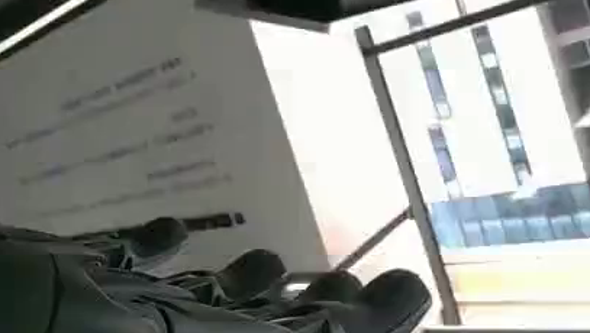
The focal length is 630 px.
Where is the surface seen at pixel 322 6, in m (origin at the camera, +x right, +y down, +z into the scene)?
(0.049, -0.297, 1.145)

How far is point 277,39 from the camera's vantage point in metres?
3.50

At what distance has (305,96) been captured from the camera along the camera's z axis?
3579mm

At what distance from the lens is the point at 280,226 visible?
356.4 centimetres

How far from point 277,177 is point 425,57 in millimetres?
1295

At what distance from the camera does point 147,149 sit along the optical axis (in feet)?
12.77

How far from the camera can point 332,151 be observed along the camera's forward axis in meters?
3.69

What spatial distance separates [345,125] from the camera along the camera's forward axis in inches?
150.23

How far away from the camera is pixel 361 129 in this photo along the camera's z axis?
3945mm

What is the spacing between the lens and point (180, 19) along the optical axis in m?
3.54

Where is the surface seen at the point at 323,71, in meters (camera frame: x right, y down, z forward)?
(0.169, -0.575, 3.764)

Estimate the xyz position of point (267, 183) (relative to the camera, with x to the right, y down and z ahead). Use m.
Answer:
(-0.160, 0.089, 3.533)

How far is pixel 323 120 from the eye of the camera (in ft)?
12.06
